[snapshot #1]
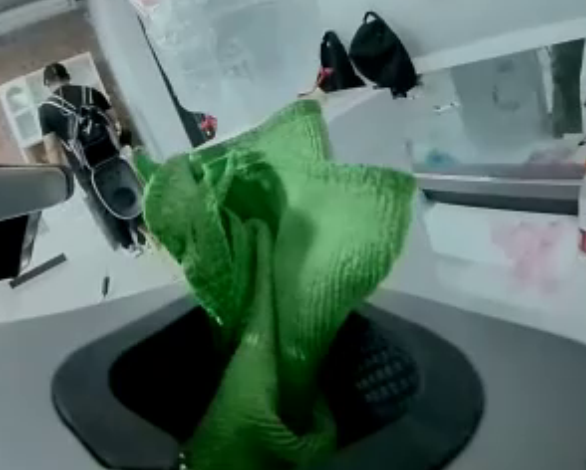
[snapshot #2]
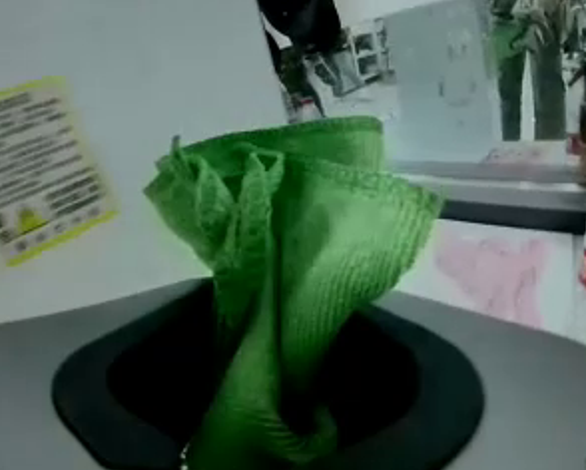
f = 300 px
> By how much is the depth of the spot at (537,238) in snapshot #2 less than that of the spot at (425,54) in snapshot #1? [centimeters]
25.9 centimetres
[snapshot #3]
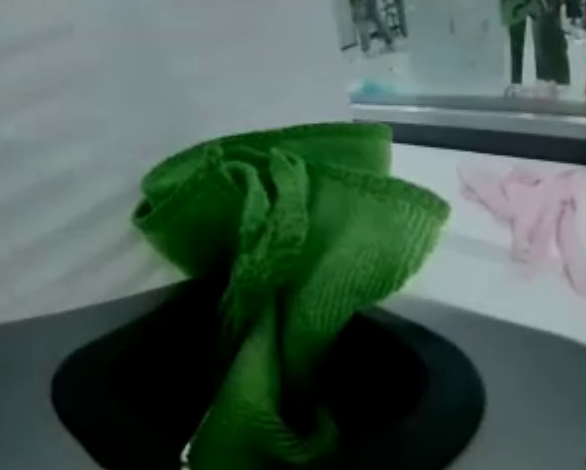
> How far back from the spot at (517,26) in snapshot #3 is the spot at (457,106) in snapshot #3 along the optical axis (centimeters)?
approx. 14.6 centimetres
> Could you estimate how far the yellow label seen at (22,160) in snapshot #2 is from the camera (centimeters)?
approx. 9.1 centimetres
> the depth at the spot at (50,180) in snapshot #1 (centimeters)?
approx. 15.4 centimetres
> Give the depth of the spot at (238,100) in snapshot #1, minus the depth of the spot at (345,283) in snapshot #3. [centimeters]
25.6 centimetres
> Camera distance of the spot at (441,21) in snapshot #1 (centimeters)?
approx. 57.2 centimetres
